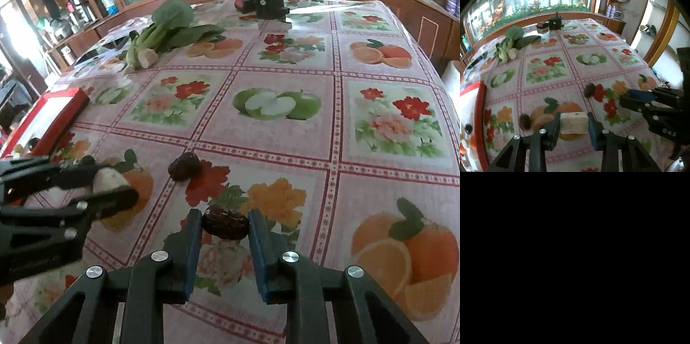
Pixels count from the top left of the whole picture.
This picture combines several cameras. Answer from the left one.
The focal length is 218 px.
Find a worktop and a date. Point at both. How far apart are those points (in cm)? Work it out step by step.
Worktop: at (295, 143), depth ≈ 16.6 cm
Date: at (224, 224), depth ≈ 11.5 cm
Offset across the image ≈ 7.5 cm
Depth offset = 16.6 − 11.5 = 5.1 cm
Straight-line distance = √(offset across the image² + depth offset²) = √(7.5² + 5.1²) = 9.1 cm
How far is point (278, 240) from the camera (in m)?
0.089
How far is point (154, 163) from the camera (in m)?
0.192
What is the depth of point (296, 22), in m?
0.301
